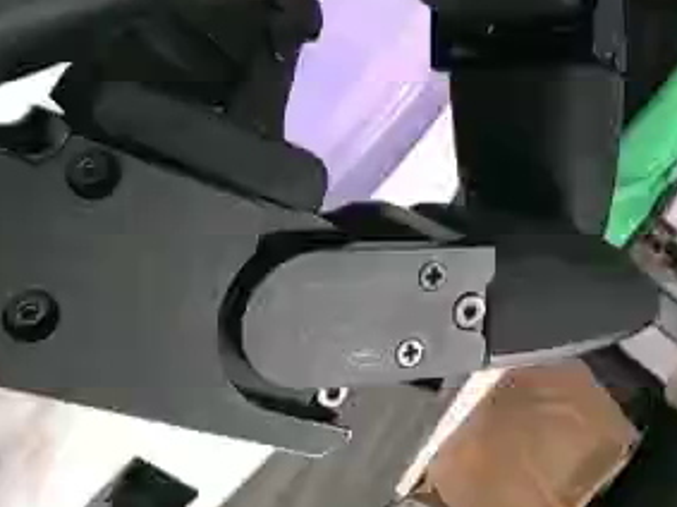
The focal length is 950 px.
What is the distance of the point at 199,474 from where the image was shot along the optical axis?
688 mm

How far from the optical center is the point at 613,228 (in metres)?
0.999

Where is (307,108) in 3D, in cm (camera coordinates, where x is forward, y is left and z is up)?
(42.2, 1.3, 6.5)

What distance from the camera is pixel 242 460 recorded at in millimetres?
767

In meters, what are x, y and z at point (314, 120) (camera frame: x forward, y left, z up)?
(0.435, 0.010, 0.061)

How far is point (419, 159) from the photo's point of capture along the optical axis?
62.0cm

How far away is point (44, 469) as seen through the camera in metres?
0.463

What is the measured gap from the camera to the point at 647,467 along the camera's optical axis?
2141 millimetres

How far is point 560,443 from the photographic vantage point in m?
1.512

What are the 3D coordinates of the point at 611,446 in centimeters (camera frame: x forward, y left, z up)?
(151.6, -44.2, -31.4)

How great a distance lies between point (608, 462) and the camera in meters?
1.501

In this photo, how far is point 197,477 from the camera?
2.254 feet
